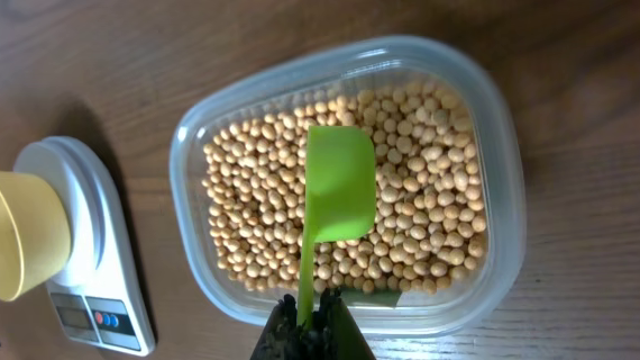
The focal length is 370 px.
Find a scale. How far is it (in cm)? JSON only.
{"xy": [93, 288], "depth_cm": 35.7}
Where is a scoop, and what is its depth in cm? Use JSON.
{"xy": [340, 195], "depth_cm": 11.5}
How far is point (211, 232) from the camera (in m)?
0.203
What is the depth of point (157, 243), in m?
0.329
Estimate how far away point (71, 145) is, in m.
0.334
